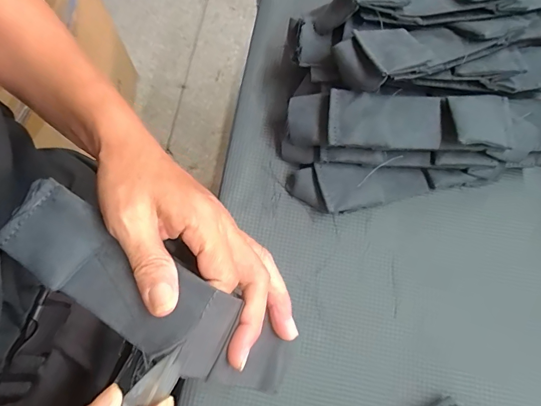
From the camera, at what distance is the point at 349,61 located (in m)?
0.300

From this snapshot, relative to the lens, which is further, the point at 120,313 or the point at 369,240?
the point at 369,240

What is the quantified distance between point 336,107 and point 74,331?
0.854ft

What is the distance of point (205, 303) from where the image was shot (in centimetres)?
20.2

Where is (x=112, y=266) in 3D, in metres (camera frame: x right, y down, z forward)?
(-0.085, 0.034, 0.215)

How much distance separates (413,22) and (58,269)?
31.0 cm

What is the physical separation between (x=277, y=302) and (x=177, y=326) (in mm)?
60

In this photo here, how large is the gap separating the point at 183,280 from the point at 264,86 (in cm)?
25.6

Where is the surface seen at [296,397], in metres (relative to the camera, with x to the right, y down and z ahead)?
(0.019, 0.143, 0.298)

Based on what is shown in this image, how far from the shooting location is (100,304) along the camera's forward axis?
210 millimetres

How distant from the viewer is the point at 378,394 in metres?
0.293

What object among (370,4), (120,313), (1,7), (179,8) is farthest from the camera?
(179,8)

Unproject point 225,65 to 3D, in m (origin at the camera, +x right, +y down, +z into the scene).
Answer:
(-0.171, -0.523, 1.500)

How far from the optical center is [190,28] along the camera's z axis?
167.1 centimetres

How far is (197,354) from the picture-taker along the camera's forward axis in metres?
0.203

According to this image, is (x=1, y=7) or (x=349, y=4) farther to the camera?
(x=349, y=4)

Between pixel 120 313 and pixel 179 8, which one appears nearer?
pixel 120 313

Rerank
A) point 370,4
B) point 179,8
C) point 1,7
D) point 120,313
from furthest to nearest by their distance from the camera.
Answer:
point 179,8
point 370,4
point 1,7
point 120,313

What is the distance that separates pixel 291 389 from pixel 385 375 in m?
0.071

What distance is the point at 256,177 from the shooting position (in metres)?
0.362

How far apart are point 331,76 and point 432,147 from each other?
0.102 meters

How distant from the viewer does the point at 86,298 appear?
0.690ft

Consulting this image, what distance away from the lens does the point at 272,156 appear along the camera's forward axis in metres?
0.366
